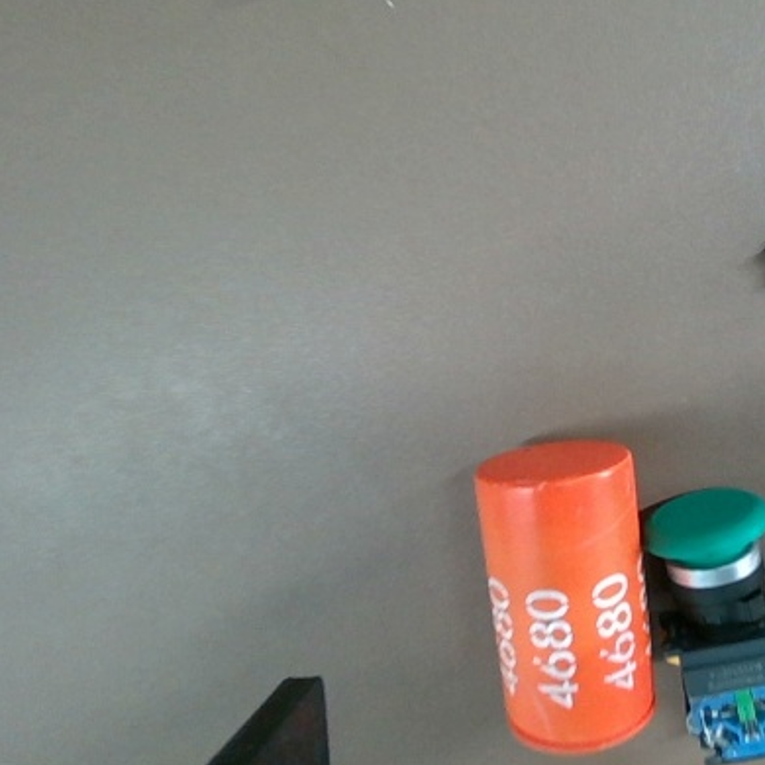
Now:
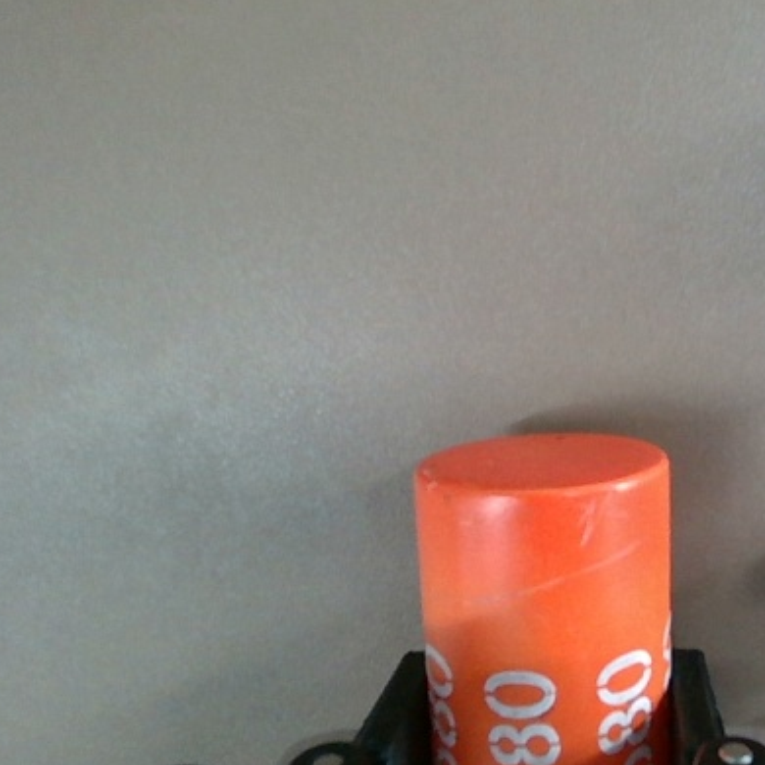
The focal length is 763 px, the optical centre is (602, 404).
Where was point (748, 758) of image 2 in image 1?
on the gripper
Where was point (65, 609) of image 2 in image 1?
[181, 565]
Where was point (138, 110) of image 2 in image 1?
[218, 229]
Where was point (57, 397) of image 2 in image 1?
[171, 422]
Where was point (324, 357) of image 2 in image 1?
[350, 389]
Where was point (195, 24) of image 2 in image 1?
[254, 171]
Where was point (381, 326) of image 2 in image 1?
[387, 367]
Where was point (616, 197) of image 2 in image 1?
[539, 276]
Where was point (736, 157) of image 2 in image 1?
[617, 248]
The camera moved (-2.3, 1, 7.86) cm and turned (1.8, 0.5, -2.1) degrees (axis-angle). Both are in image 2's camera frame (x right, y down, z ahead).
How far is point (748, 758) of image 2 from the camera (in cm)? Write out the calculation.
Same point in image 1: it moves with the camera, so can't triangulate
Depth ≈ 11.4 cm
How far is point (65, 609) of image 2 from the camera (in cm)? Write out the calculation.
Same point in image 1: (181, 565)
Lens distortion: small
With the camera's turn undone = (181, 565) rotated by (-1.8, -0.5, 2.1) degrees = (163, 575)
Shift in x = 163 - 65 = 98 px
Pixels from centre = 163 - 602 = -439 px
Depth = (focal length × move right - pixels from centre × move ahead) / shift = (763 × (-2.3) - (-439) × 7.86) / 98 = (-1754.9 - (-3450.54)) / 98 = 1695.64 / 98 = 17.3 cm
